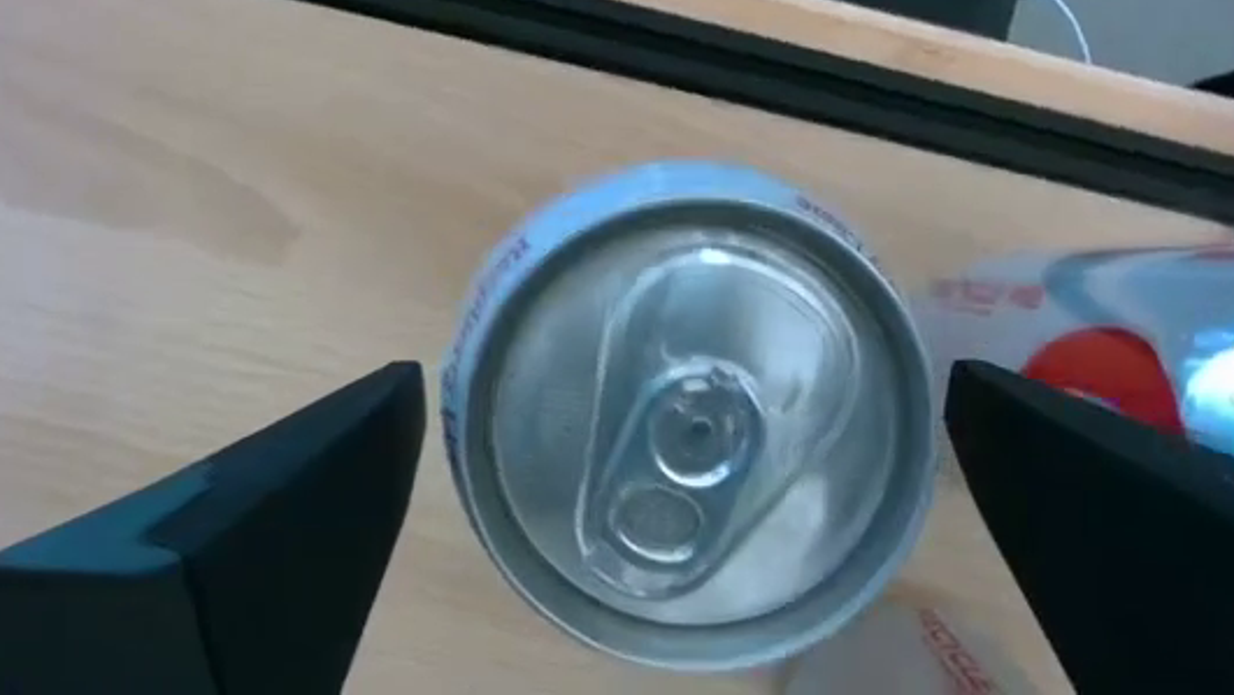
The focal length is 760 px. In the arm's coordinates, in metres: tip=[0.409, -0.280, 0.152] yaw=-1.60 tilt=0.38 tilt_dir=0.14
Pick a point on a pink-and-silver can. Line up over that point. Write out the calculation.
Pink-and-silver can: at (696, 428)
Spot straight below the gripper: (710, 407)
Offset right in the image ≈ -0.002 m
Offset up in the image ≈ 0.000 m
Image right, in the arm's axes = (cos(yaw), sin(yaw)) = (cos(-1.60), sin(-1.60)) = (-0.029, -1.000)
Image up, in the arm's axes = (-sin(yaw), cos(yaw)) = (1.000, -0.029)
Move = offset right × image right + offset up × image up = -0.002 × (-0.029, -1.000) + 0.000 × (1.000, -0.029) = (0.000, 0.002) m
New position = tip + move = (0.409, -0.280) + (0.000, 0.002) = (0.409, -0.278) m
Length of the move = √(0.000² + 0.002²) = 0.002 m
Lined up to begin with (within 0.02 m)? 0.002 < 0.02, so yes
